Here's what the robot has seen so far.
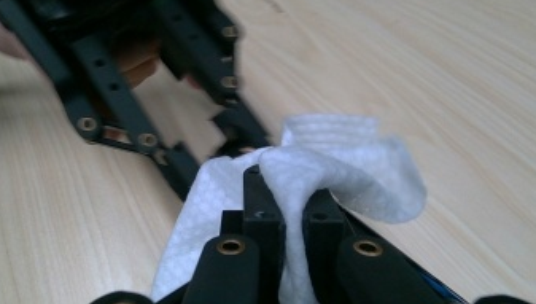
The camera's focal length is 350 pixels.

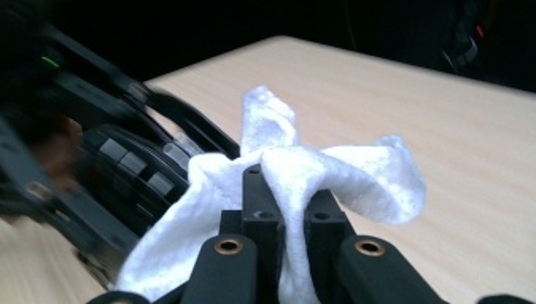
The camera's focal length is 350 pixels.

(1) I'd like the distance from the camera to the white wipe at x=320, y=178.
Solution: It's about 8.9 cm away.
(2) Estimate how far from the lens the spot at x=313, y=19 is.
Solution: The depth is 147.8 cm.
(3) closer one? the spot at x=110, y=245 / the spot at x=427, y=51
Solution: The spot at x=110, y=245, I think.
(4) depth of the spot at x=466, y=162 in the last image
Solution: That's 33.6 cm.
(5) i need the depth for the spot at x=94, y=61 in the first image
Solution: Roughly 12.7 cm from the viewpoint.
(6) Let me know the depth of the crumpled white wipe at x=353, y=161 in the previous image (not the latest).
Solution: Somewhere near 9.7 cm.
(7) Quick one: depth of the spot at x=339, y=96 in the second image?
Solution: Roughly 46.9 cm from the viewpoint.
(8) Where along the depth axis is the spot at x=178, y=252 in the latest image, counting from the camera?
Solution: It's roughly 8.8 cm from the lens.
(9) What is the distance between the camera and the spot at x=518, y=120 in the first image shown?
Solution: Around 23.1 cm.
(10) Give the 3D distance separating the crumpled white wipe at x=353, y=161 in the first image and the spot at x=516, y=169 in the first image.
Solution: Around 16.3 cm.
